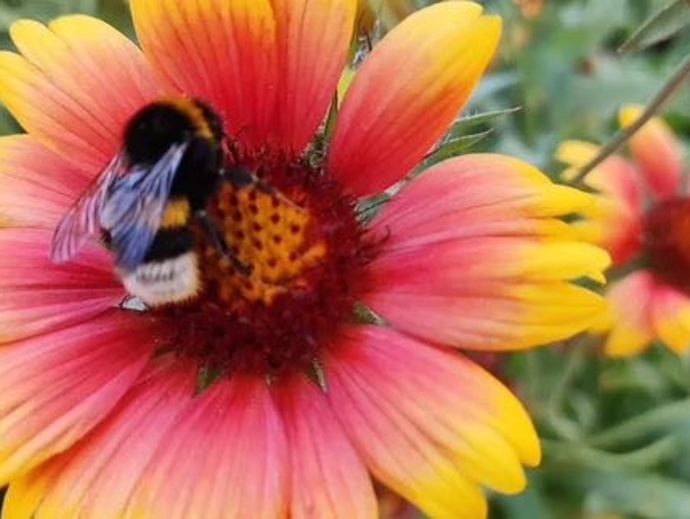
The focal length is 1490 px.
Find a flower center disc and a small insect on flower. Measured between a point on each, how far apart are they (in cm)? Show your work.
Flower center disc: at (278, 275), depth ≈ 14.2 cm
Small insect on flower: at (158, 201), depth ≈ 12.8 cm
Difference across the image ≈ 1.2 cm
Depth difference = 14.2 - 12.8 = 1.4 cm
Straight-line distance = √(difference across the image² + depth difference²) = √(1.2² + 1.4²) = 1.8 cm
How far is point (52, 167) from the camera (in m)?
0.142
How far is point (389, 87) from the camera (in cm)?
13.5
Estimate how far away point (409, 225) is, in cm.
13.8
